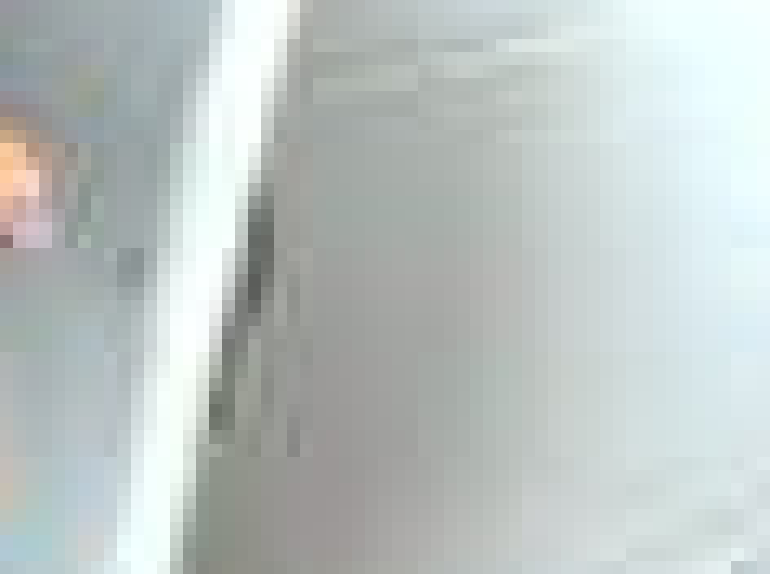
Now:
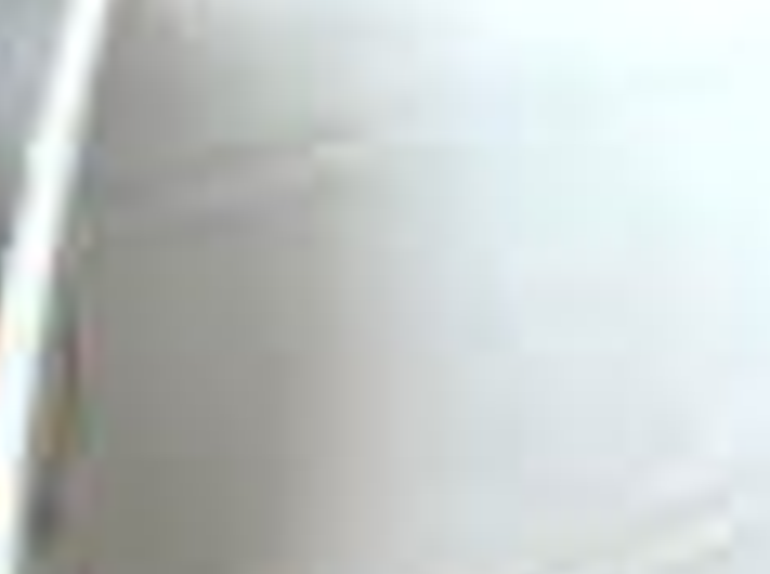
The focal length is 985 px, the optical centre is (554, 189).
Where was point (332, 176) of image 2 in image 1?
[525, 73]
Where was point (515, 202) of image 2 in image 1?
[712, 119]
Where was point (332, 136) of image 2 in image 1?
[527, 31]
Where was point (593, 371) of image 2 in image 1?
out of view
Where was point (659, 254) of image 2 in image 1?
out of view
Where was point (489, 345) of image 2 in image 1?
[676, 271]
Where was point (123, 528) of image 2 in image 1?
[273, 439]
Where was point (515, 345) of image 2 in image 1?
[703, 274]
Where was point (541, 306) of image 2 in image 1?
[732, 234]
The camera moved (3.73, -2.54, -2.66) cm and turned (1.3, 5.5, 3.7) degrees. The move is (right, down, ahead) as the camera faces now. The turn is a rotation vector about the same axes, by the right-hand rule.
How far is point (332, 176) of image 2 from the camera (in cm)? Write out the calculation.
In image 1: (525, 73)
Lens distortion: small
Without the rotation = (525, 73) rotated by (-1.3, -5.5, -3.7) degrees = (423, 100)
Parallax in x = 423 − 332 = 91 px
Pixels from centre = 423 − 554 = -131 px
Depth = (focal length × move right − pixels from centre × move ahead) / parallax = (985 × 3.73 − (-131) × (-2.66)) / 91 = (3674.05 − 348.46) / 91 = 3325.59 / 91 = 36.5 cm
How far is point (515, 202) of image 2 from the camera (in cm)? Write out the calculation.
In image 1: (712, 119)
Lens distortion: small
Without the rotation = (712, 119) rotated by (-1.3, -5.5, -3.7) degrees = (612, 135)
Parallax in x = 612 − 515 = 97 px
Pixels from centre = 612 − 554 = 58 px
Depth = (focal length × move right − pixels from centre × move ahead) / parallax = (985 × 3.73 − 58 × (-2.66)) / 97 = (3674.05 − (-154.28)) / 97 = 3828.33 / 97 = 39.5 cm
